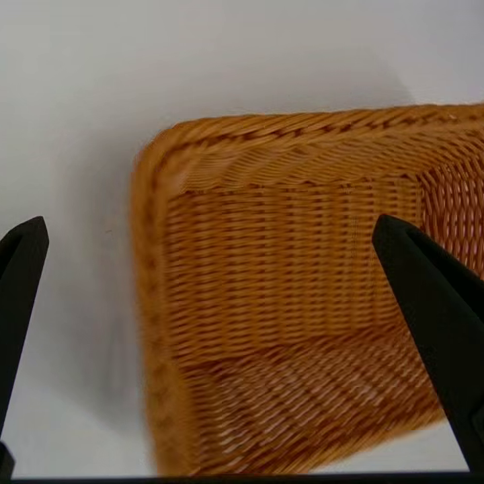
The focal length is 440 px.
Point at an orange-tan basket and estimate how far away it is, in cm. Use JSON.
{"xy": [347, 290], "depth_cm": 32.2}
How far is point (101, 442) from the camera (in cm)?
29.3
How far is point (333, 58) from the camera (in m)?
0.306
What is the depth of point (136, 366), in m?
0.292
